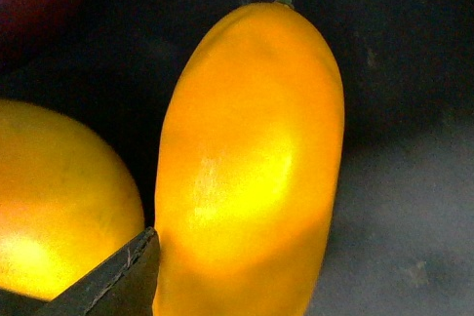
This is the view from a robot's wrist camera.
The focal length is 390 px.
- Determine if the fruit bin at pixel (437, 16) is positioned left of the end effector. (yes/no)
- No
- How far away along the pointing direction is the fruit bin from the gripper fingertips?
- 0.075 m more.
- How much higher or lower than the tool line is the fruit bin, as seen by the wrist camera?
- Shift 0.044 m up to line up.
